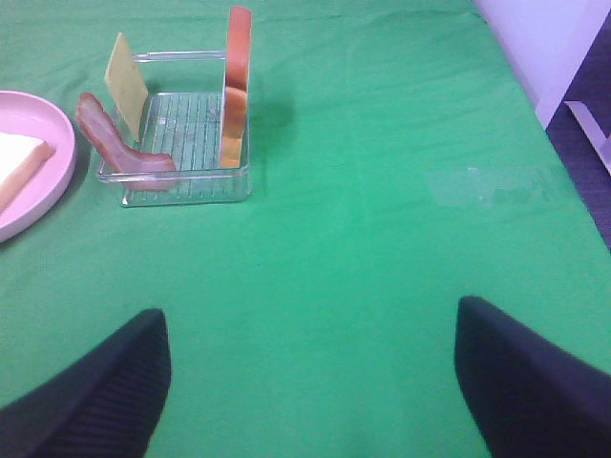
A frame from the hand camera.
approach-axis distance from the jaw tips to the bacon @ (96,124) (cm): 32.4
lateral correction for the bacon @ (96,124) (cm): left: 17.6
